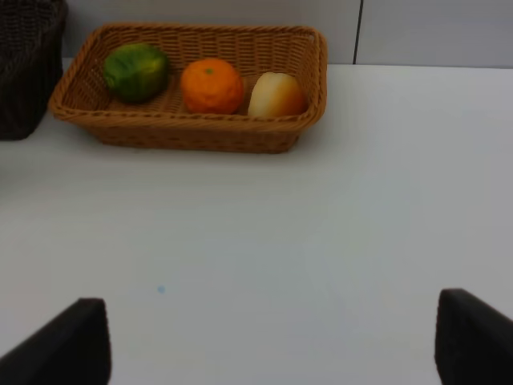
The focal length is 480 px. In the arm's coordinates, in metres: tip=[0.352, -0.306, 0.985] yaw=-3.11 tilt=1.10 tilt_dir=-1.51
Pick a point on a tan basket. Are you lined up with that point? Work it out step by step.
Tan basket: at (193, 132)
Going straight down, the gripper lands: below the image
Error right in the image ≈ -0.081 m
Error up in the image ≈ 0.334 m
Image right, in the arm's axes = (cos(yaw), sin(yaw)) = (cos(-3.11), sin(-3.11)) = (-1.000, -0.032)
Image up, in the arm's axes = (-sin(yaw), cos(yaw)) = (0.032, -1.000)
Move = error right × image right + error up × image up = -0.081 × (-1.000, -0.032) + 0.334 × (0.032, -1.000) = (0.092, -0.331) m
Target = tip + move = (0.352, -0.306) + (0.092, -0.331) = (0.444, -0.637) m
Length of the move = √(0.092² + (-0.331)²) = 0.344 m
Lined up (within 0.02 m)? 0.344 ≥ 0.02, so no
